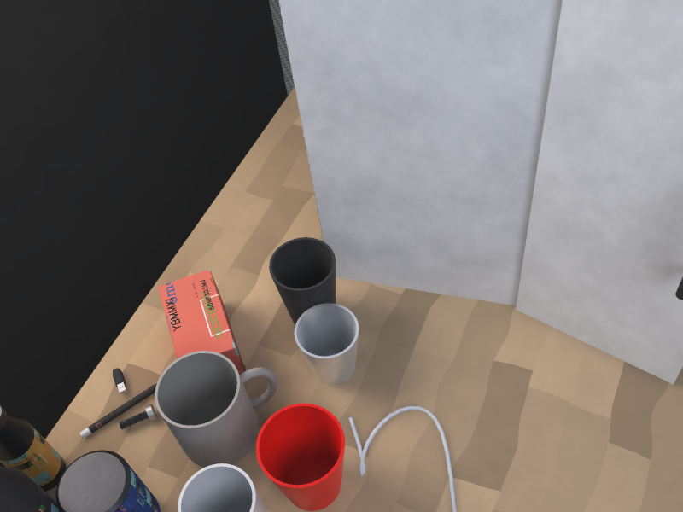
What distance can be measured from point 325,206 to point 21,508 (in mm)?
443

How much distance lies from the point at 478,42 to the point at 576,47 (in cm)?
8.3

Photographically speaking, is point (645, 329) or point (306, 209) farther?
point (306, 209)

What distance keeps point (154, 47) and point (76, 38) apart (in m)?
0.20

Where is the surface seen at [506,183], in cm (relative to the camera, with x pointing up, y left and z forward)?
(7.4, -17.0, 77.7)

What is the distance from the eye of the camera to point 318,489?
0.74 metres

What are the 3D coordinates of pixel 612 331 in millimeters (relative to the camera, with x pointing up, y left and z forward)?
(-85, -306, 849)

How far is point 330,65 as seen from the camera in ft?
2.34

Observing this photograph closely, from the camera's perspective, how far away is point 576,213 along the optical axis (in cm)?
75.0

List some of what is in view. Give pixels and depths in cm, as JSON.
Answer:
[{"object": "box", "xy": [199, 317], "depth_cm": 88.1}, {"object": "mug", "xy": [204, 399], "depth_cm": 89.1}]

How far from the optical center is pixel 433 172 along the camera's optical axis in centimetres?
79.2

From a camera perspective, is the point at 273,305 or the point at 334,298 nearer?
the point at 334,298

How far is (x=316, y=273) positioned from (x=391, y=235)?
107 mm

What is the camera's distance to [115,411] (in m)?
0.89

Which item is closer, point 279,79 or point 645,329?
point 645,329

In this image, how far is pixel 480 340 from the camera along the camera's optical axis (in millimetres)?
914

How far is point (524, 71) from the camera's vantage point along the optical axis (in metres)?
0.66

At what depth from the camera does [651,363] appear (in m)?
0.85
